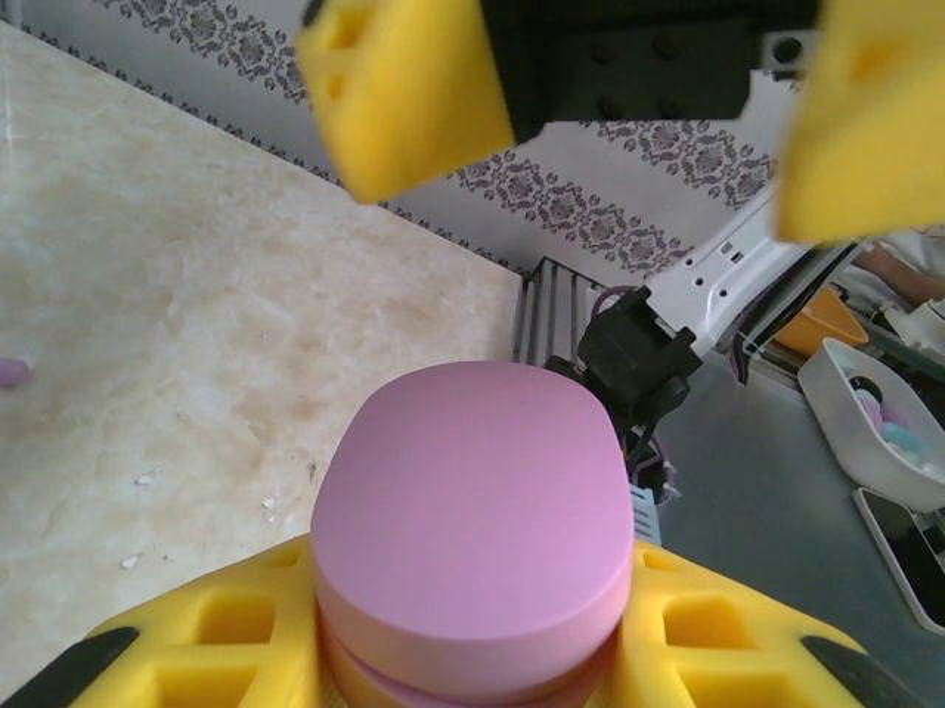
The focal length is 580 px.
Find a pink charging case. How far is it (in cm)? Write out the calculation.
Location: (474, 515)
Edges: (312, 532), (632, 532)
Size in pixels = 632 - 312 = 320 px
True size ≈ 3.7 cm
Depth = focal length * true size / size in pixels = 580 * 3.7 / 320 = 6.7 cm
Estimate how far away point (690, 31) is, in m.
0.129
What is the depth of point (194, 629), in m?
0.066
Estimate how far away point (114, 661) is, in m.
0.057
